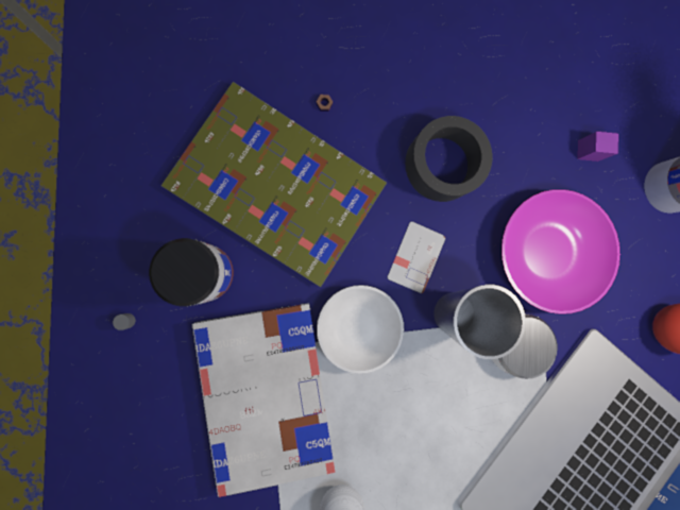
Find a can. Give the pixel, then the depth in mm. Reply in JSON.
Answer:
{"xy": [531, 351], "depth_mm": 577}

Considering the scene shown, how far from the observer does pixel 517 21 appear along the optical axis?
2.088 feet

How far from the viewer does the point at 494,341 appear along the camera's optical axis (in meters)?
0.529

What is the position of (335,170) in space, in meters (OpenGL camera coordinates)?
(-0.006, 0.113, -0.585)

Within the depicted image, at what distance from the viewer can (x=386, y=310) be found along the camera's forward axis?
0.583 m

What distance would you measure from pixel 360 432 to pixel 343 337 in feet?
0.427

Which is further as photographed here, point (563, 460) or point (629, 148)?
point (629, 148)

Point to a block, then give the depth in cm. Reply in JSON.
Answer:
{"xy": [597, 146], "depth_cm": 59.5}

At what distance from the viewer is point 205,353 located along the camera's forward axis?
54.9 centimetres

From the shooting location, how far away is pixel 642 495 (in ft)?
1.987

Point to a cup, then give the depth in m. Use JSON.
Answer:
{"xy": [481, 320], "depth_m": 0.582}

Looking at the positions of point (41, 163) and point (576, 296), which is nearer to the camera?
point (576, 296)

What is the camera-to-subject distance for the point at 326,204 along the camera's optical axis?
0.582 meters

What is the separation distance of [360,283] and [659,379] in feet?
1.497

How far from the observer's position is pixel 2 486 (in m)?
1.316

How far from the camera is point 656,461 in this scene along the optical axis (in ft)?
1.998

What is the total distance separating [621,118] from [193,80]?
61.5 centimetres

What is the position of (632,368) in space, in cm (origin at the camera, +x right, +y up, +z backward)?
(41.2, -15.9, -61.4)

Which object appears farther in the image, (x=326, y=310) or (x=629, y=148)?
(x=629, y=148)

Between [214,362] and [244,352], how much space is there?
0.040 meters
